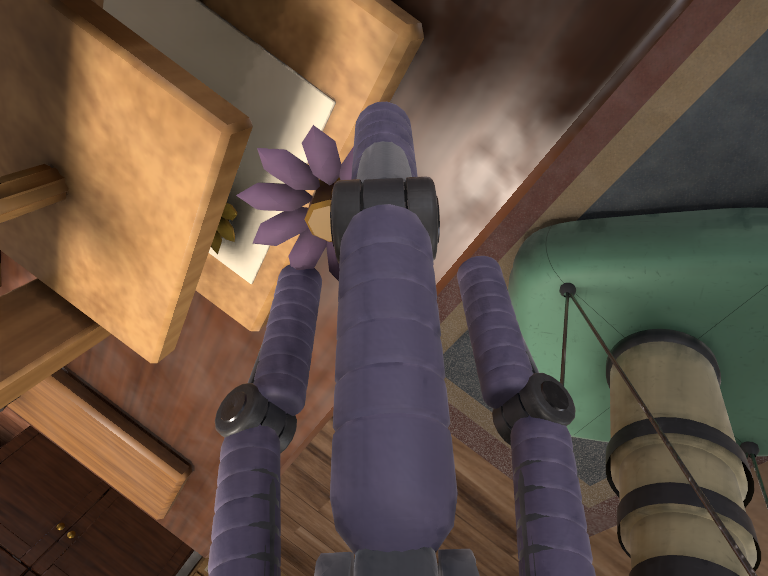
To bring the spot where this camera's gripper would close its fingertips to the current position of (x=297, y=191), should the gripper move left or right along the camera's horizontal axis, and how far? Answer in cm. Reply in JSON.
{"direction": "left", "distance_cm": 2.5}

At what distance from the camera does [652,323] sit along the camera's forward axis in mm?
808

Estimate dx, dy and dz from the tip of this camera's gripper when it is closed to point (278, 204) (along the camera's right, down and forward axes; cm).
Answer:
(-3.1, -1.4, -0.1)

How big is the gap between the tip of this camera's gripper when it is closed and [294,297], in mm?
30

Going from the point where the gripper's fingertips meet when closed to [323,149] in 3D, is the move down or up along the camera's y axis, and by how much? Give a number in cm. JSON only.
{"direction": "up", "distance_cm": 2.6}

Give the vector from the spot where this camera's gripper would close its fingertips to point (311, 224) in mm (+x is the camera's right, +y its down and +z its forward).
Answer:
(-21, -9, -3)

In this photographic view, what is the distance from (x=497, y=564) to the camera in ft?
5.398

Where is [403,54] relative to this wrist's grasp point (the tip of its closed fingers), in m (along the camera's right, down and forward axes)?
(0.006, -0.083, 0.053)

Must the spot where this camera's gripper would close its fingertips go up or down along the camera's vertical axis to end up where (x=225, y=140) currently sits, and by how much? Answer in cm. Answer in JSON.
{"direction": "up", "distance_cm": 3.6}

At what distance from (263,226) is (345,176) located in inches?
1.16

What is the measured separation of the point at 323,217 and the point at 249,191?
0.022 meters

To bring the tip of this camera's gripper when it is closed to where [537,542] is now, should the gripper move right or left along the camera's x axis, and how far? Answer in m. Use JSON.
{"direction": "right", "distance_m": 0.028}

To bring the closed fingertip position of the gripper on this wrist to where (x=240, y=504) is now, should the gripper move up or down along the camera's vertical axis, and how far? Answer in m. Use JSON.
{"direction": "down", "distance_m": 0.053}

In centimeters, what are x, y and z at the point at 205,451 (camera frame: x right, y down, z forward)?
(-16.8, 15.4, 44.5)

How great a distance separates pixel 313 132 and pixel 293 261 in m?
0.043

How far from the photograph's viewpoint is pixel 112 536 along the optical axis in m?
1.974

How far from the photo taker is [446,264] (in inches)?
9.80

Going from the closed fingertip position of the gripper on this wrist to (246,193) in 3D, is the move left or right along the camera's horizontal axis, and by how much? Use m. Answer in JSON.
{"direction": "left", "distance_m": 0.039}

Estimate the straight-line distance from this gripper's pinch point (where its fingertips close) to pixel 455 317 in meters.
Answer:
1.083

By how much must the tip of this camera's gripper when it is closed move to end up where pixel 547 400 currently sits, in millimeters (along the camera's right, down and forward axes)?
(37, 35, -22)
